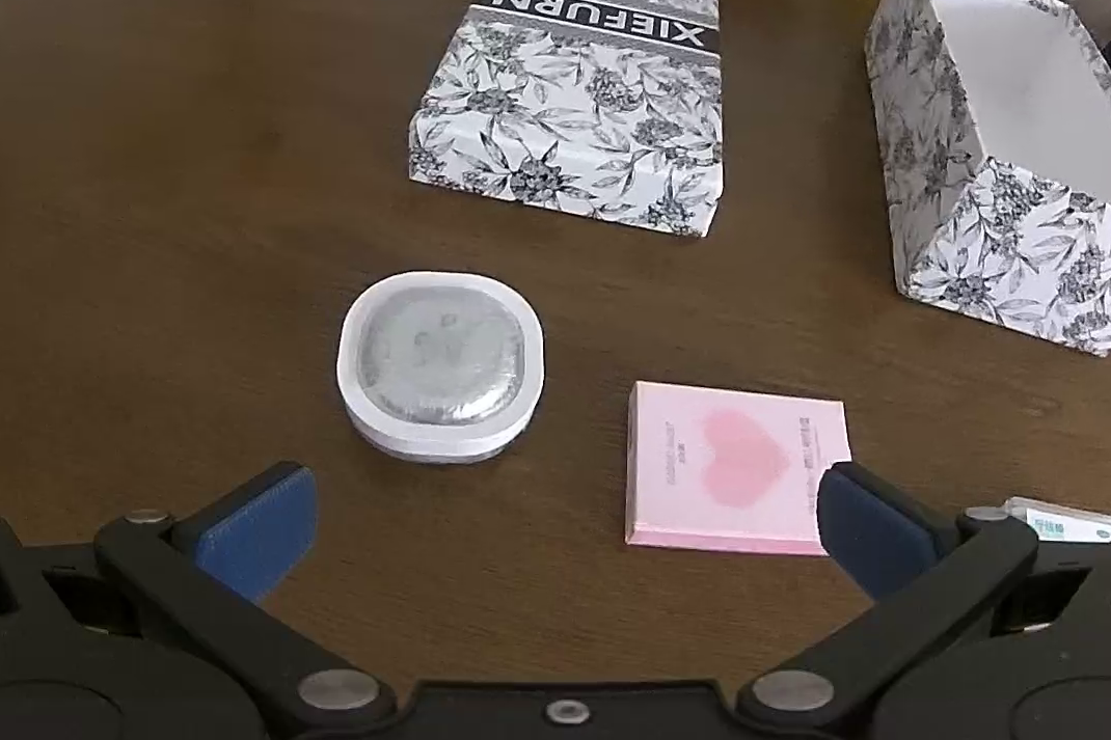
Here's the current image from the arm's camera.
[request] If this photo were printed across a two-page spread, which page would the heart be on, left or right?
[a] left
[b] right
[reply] b
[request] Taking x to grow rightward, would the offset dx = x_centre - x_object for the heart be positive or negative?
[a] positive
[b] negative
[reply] b
